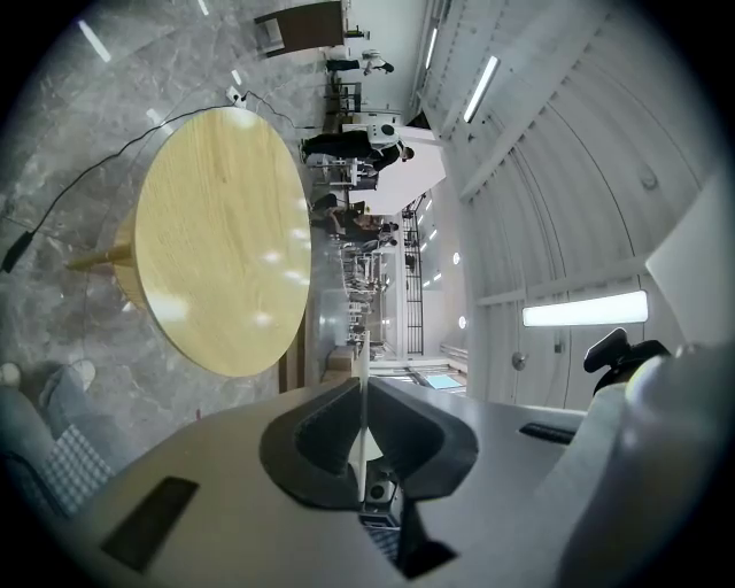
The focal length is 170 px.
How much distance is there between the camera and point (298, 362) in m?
2.08

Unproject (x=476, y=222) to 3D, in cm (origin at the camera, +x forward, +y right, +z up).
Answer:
(252.0, 189.8, 122.4)

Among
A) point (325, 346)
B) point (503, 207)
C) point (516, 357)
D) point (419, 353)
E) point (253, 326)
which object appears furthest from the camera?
point (419, 353)

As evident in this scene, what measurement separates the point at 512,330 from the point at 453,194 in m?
2.47

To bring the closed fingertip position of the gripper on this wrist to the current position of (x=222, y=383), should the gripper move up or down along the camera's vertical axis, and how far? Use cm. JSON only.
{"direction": "down", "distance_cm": 54.2}

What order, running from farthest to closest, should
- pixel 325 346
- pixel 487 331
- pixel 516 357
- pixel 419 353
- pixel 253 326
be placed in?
pixel 419 353
pixel 325 346
pixel 487 331
pixel 516 357
pixel 253 326

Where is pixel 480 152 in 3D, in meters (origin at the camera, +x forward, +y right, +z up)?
(2.037, 1.905, 2.325)

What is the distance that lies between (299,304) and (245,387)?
115.7cm

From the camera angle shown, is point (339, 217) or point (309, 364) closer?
point (309, 364)

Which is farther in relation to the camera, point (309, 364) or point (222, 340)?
point (309, 364)

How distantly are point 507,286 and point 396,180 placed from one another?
13.288 ft

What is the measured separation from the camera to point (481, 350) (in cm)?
226.1

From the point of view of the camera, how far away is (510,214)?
68.09 inches

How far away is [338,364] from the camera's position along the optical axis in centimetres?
288.1

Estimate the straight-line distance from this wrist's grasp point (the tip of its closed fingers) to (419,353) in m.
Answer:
6.32

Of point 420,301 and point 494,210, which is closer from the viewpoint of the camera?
point 494,210

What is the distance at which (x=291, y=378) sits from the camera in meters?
1.83

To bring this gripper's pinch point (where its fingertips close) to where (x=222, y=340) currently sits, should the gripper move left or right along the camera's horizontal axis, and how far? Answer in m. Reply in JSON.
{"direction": "left", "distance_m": 0.234}

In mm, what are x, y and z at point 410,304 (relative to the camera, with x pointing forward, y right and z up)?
(5979, 1644, -372)

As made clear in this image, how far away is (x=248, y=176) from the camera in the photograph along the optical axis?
0.846 ft

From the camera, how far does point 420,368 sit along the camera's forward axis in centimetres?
551.6

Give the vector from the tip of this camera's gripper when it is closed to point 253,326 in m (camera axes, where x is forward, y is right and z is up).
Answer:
(0.206, -0.232, -0.012)

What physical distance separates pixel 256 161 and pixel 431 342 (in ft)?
21.16

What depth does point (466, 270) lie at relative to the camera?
250.4 centimetres

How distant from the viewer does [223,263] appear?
23.0 cm

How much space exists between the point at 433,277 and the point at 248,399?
625.7 cm

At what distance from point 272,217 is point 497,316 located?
2759 millimetres
